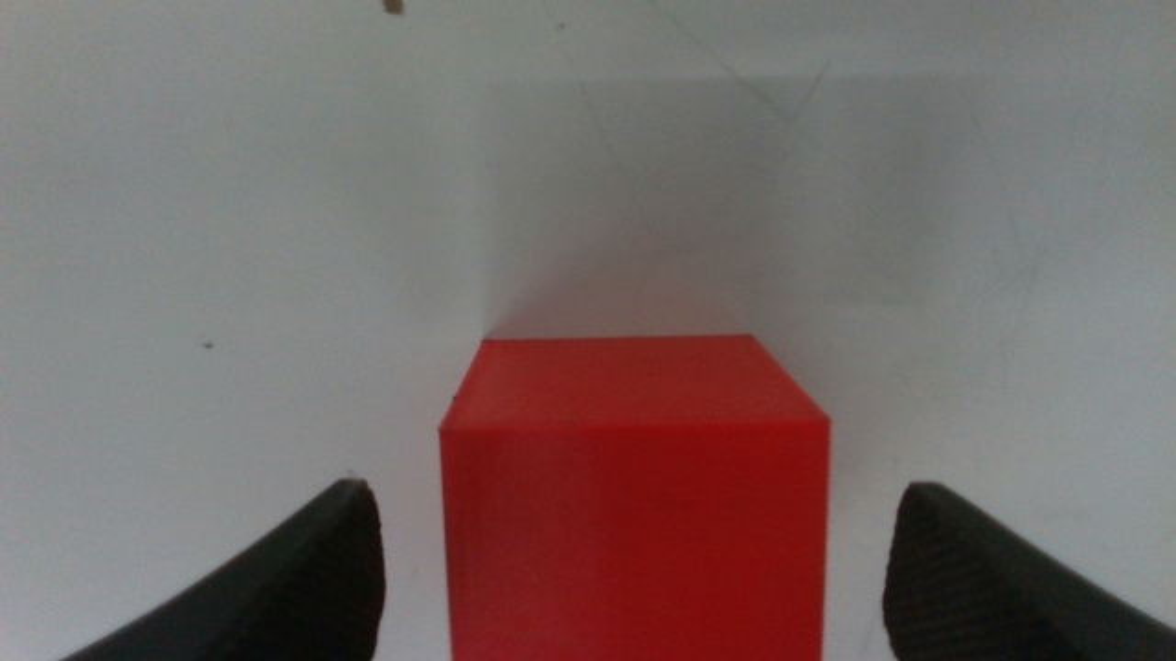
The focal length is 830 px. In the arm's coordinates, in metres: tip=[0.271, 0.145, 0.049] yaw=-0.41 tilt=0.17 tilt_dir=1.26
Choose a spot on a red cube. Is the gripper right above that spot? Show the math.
Red cube: at (634, 487)
Going straight down, the gripper lands at: (634, 550)
Error right in the picture ≈ -0.001 m
Error up in the picture ≈ 0.013 m
Picture right, in the arm's axes = (cos(yaw), sin(yaw)) = (cos(-0.41), sin(-0.41)) = (0.917, -0.399)
Picture up, in the arm's axes = (-sin(yaw), cos(yaw)) = (0.399, 0.917)
Move = error right × picture right + error up × picture up = -0.001 × (0.917, -0.399) + 0.013 × (0.399, 0.917) = (0.004, 0.012) m
Goal = tip + move = (0.271, 0.145) + (0.004, 0.012) = (0.275, 0.157) m
Length of the move = √(0.004² + 0.012²) = 0.013 m
Lined up (within 0.02 m)? 0.013 < 0.02, so yes
